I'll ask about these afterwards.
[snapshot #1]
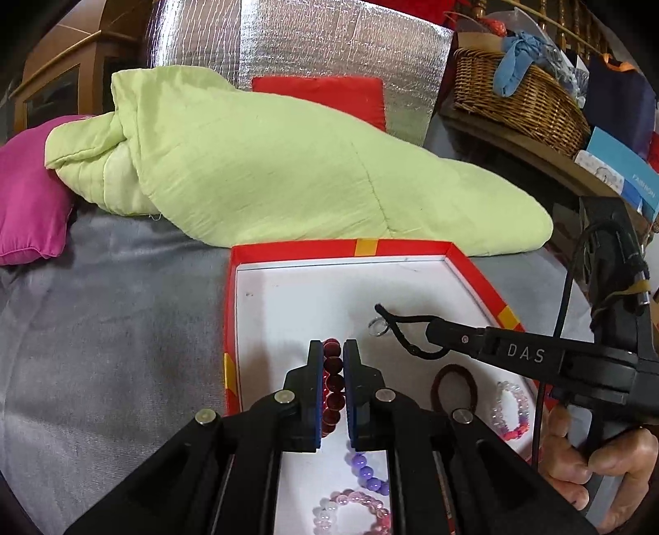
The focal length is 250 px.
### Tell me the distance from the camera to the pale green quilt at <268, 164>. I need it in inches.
8.8

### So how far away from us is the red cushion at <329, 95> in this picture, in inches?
23.5

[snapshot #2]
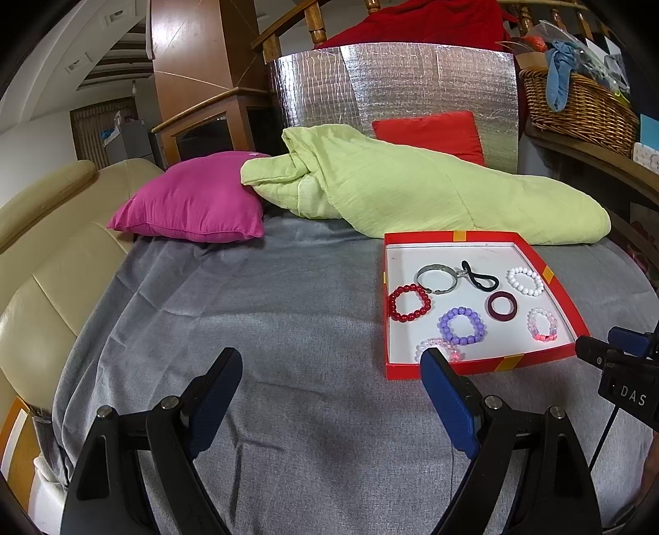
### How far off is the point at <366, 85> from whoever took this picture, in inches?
29.7

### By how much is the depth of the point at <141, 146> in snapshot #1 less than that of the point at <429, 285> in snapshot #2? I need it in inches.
6.8

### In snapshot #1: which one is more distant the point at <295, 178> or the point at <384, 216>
point at <384, 216>

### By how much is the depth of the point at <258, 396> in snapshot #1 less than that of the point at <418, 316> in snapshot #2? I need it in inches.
5.7

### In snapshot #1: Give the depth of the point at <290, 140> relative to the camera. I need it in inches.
8.8

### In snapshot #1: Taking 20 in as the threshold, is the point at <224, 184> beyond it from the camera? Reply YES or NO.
NO

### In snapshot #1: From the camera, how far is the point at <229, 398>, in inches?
5.1

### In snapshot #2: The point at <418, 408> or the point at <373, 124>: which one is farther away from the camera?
point at <373, 124>

